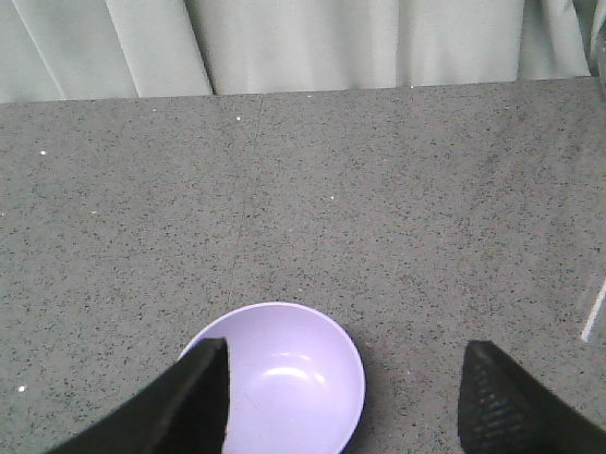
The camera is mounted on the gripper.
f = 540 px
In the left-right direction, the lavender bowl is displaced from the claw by 3.7 cm left.
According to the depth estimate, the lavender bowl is 41.6 cm from the camera.
